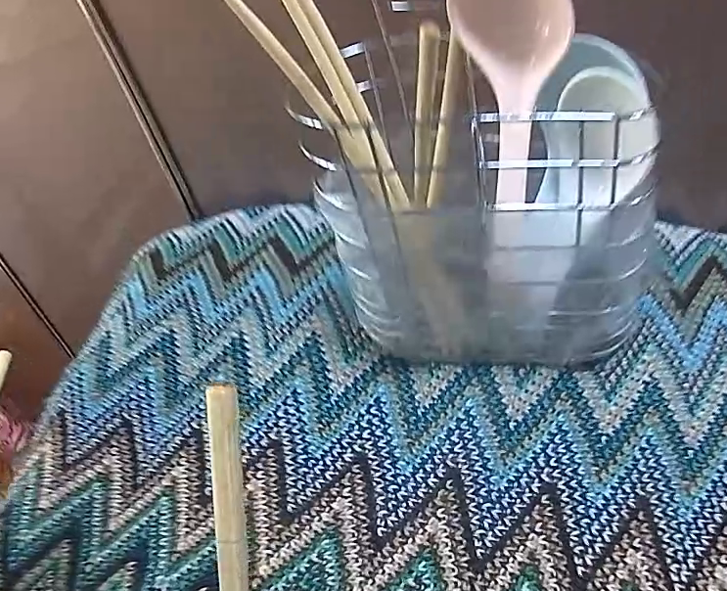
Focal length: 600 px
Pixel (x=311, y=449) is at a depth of 26.0cm.
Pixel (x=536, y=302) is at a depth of 25.3cm.
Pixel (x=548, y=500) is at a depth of 22.5cm.
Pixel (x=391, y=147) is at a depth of 24.7cm.
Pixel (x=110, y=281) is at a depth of 55.9cm.
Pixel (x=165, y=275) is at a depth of 37.6cm.
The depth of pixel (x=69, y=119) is 42.0cm.
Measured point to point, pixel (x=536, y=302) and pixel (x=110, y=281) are 44.3cm apart.
